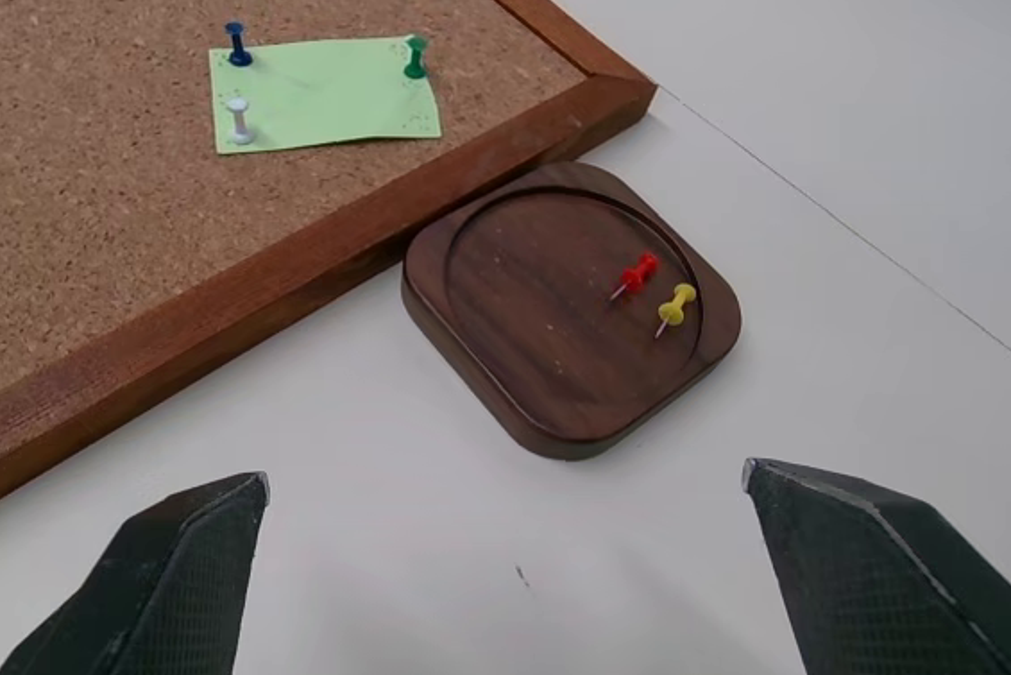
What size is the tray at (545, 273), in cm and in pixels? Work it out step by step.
Actual size ≈ 8.7 cm
Endpoints: (481, 196), (660, 409)
Size in pixels = √((660 − 481)² + (409 − 196)²) = 278 px
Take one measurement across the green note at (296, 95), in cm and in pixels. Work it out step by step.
Actual size ≈ 7.2 cm
Endpoints: (213, 102), (429, 85)
Size in pixels = √((429 − 213)² + (102 − 85)²) = 217 px
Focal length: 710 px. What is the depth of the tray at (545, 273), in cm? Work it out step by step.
Depth = focal length × actual size / size in pixels = 710 × 8.7 / 278 = 22.2 cm
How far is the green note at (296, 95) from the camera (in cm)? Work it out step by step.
Depth = focal length × actual size / size in pixels = 710 × 7.2 / 217 = 23.6 cm
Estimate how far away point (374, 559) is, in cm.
18.3
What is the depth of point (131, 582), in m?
0.068
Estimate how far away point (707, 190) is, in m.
0.260
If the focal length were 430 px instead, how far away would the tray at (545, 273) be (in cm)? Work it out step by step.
Depth = focal length × actual size / size in pixels = 430 × 8.7 / 278 = 13.5 cm
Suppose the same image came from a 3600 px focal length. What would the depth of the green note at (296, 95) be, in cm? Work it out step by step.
Depth = focal length × actual size / size in pixels = 3600 × 7.2 / 217 = 119.4 cm
